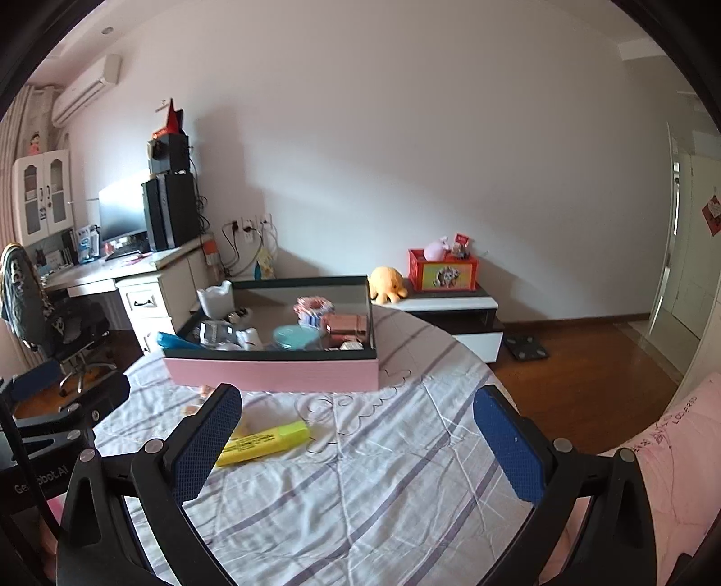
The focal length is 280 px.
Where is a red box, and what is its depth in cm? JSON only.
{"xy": [454, 273], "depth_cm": 130.2}
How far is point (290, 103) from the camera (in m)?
1.123
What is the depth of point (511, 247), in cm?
144.6
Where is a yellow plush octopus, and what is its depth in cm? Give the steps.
Position in the image: (386, 281)
Endpoints: (385, 266), (389, 300)
Size in pixels = √((389 - 385)² + (300 - 266)²) = 34 px
Actual size ≈ 15.5 cm
Distance from the camera = focal length × actual size / size in pixels = 280 × 15.5 / 34 = 127.6 cm
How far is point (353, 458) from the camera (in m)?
0.231
